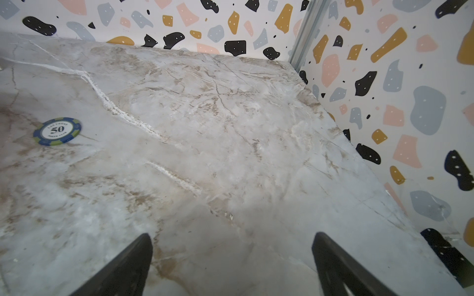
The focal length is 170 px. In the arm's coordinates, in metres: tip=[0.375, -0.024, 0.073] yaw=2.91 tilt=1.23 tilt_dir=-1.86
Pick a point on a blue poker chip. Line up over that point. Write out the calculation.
Blue poker chip: pixel (58, 131)
Spot straight below the gripper: (223, 264)
Error right in the image ≈ -0.190 m
Error up in the image ≈ 0.107 m
Image right, in the arm's axes = (cos(yaw), sin(yaw)) = (cos(2.91), sin(2.91)) = (-0.973, 0.230)
Image up, in the arm's axes = (-sin(yaw), cos(yaw)) = (-0.230, -0.973)
Move = error right × image right + error up × image up = -0.190 × (-0.973, 0.230) + 0.107 × (-0.230, -0.973) = (0.160, -0.148) m
Goal = tip + move = (0.375, -0.024) + (0.160, -0.148) = (0.535, -0.172) m
Length of the move = √(0.160² + (-0.148)²) = 0.218 m
Lined up before the move (within 0.02 m)? 0.218 ≥ 0.02, so no
